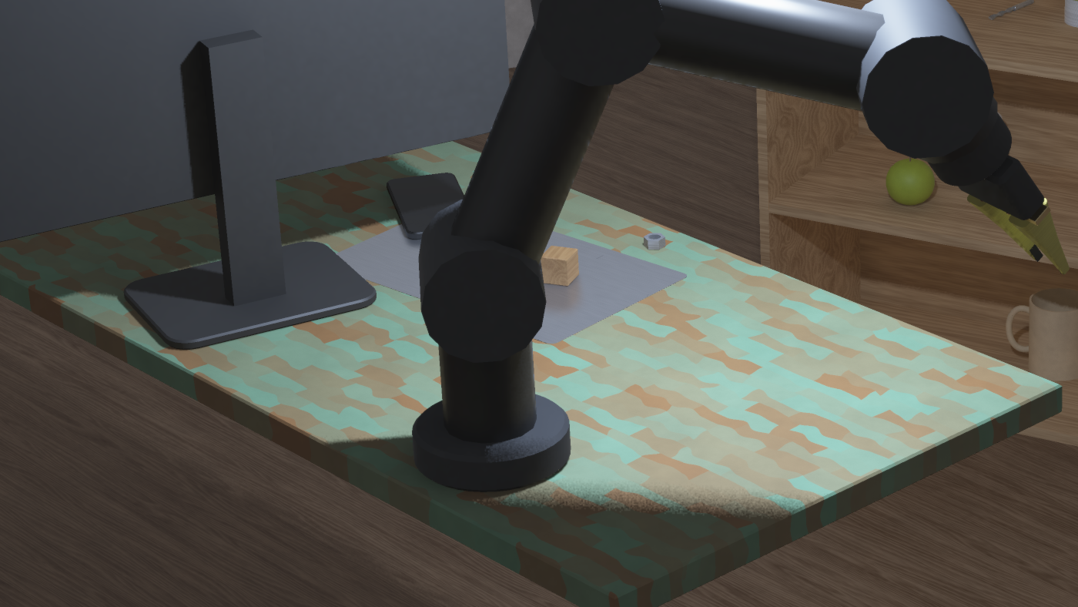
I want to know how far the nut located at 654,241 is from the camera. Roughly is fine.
3.3 m.
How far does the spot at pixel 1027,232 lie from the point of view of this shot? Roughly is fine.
2.8 m.
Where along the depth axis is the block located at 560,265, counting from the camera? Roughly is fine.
3.2 m.
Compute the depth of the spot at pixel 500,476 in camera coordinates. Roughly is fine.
2.8 m.
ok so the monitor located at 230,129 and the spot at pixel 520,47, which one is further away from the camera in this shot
The spot at pixel 520,47.
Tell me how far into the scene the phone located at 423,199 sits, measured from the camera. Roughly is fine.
3.4 m.
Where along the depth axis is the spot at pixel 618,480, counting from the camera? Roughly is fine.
2.9 m.
